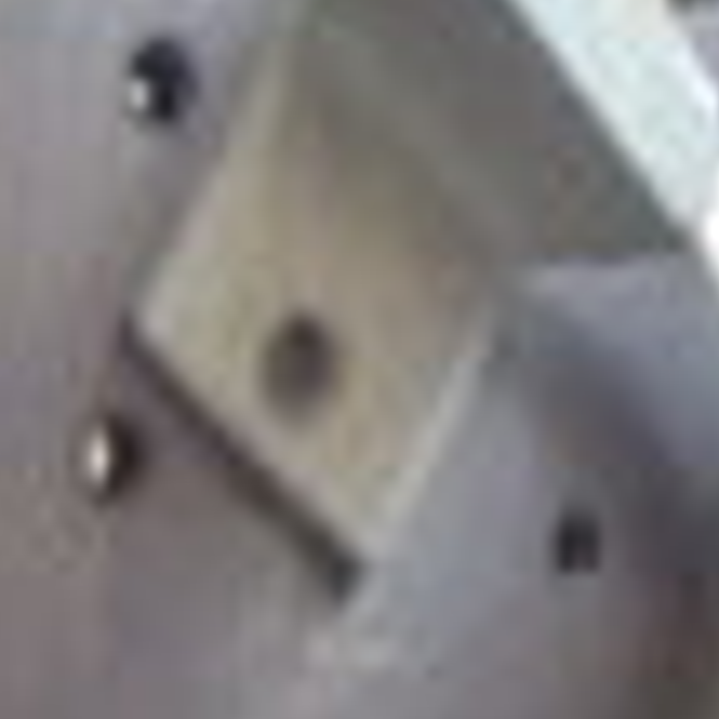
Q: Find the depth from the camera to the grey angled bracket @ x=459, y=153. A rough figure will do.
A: Somewhere near 124 mm.
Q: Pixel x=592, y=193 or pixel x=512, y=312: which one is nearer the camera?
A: I'd say pixel x=592, y=193.
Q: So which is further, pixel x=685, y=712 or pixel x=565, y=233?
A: Probably pixel x=685, y=712.
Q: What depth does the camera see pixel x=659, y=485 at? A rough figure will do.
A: 144 mm.
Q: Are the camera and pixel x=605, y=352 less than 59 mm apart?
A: no
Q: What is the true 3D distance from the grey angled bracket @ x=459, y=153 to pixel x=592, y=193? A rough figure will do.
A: Somewhere around 14 mm.
